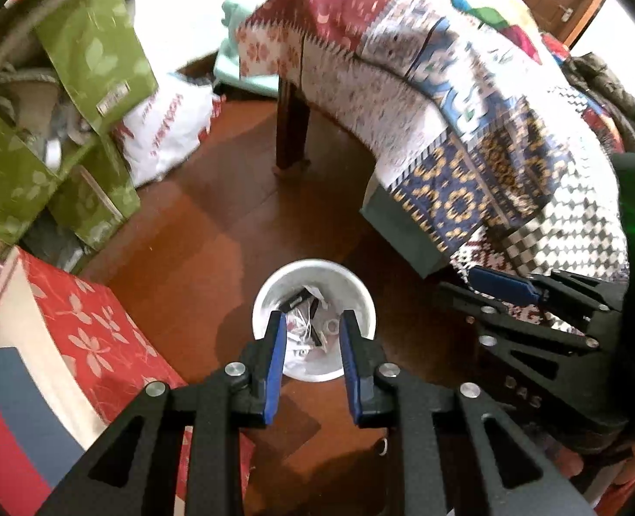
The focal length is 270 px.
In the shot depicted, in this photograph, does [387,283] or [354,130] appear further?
[387,283]

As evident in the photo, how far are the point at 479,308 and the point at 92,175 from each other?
2.144ft

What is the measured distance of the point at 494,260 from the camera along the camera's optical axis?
0.295 m

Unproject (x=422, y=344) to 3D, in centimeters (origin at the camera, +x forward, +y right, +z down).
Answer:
(59.1, 25.6, 21.1)

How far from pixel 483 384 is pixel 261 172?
26.83 inches

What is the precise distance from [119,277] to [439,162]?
0.701 metres

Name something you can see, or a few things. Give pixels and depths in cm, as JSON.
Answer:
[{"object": "reddish-brown wooden floor", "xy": [211, 241], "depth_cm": 59.4}, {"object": "white trash bin", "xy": [266, 294], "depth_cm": 39.6}, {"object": "patchwork blanket", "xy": [466, 115], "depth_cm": 22.6}]

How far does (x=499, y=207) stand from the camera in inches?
10.62

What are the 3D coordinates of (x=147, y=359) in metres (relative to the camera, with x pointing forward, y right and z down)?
(0.412, -0.329, 0.200)

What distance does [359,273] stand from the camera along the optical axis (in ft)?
2.046

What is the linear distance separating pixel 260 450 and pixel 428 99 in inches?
27.11

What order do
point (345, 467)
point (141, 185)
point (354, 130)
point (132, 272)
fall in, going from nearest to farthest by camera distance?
1. point (354, 130)
2. point (345, 467)
3. point (132, 272)
4. point (141, 185)

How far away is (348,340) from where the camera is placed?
0.326ft

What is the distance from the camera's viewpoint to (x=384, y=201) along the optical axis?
0.558 m

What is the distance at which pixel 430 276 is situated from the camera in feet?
2.112

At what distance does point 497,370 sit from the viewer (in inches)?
3.13

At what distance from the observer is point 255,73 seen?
37.1cm

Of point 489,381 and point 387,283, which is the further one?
point 387,283
